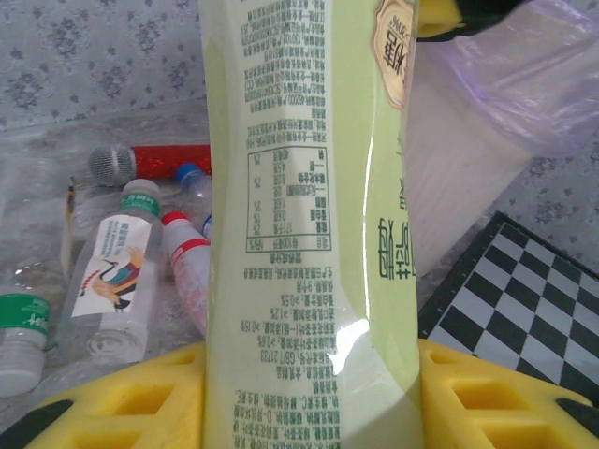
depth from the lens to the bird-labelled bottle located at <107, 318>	25.0 cm
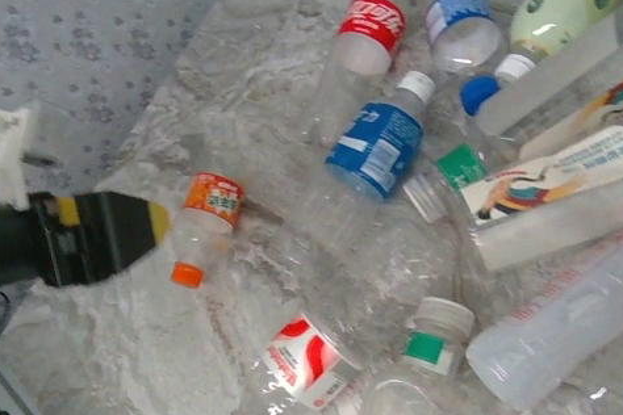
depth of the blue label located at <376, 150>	43.2 cm
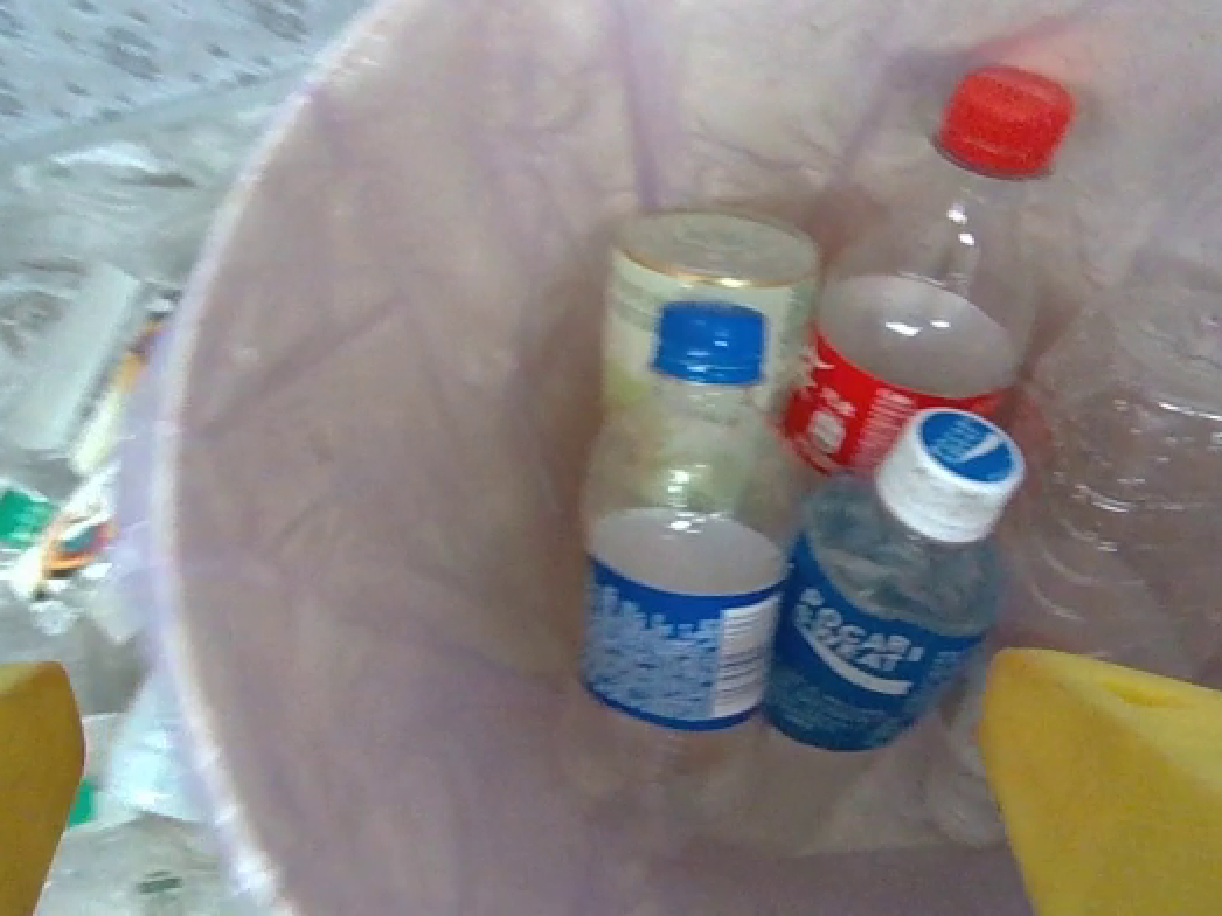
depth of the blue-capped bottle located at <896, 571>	24.0 cm
